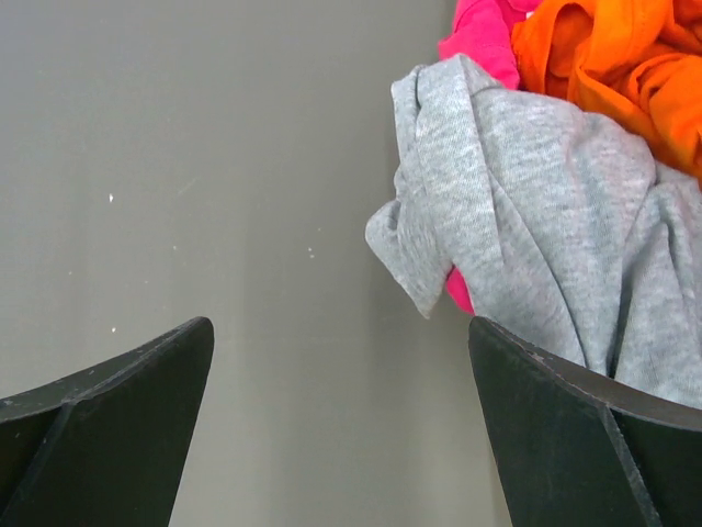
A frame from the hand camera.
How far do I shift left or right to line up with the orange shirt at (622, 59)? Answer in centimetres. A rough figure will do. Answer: right: 12 cm
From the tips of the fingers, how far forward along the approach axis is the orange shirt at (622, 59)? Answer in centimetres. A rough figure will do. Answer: ~10 cm
